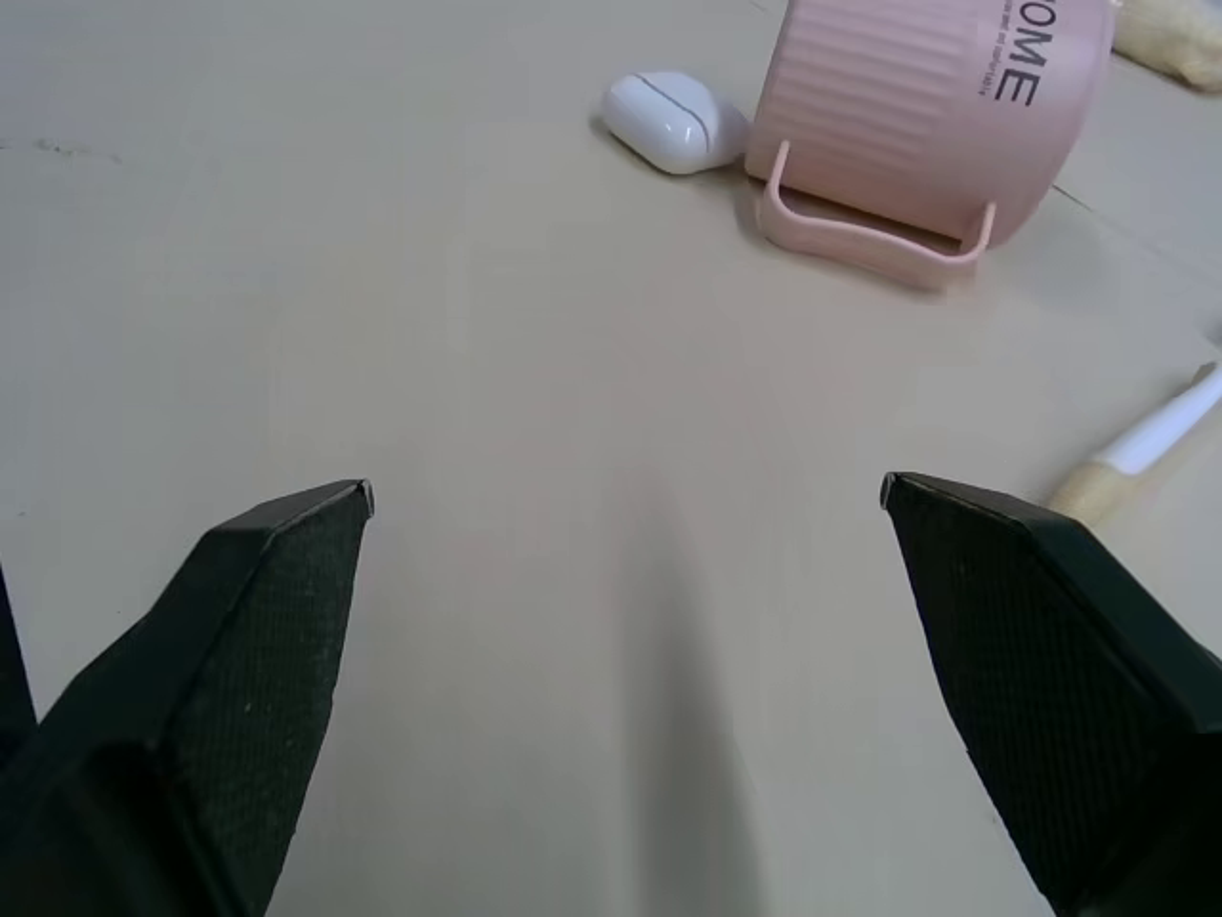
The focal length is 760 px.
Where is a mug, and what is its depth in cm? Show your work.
Location: (917, 94)
Endpoints: (749, 144), (1072, 144)
Span in pixels = 1072 - 749 = 323 px
Real span: about 9.9 cm
Distance from the camera = focal length * real span / span in pixels = 760 * 9.9 / 323 = 23.3 cm
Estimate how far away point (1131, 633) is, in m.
0.061
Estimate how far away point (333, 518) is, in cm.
8.8
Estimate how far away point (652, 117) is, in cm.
26.9
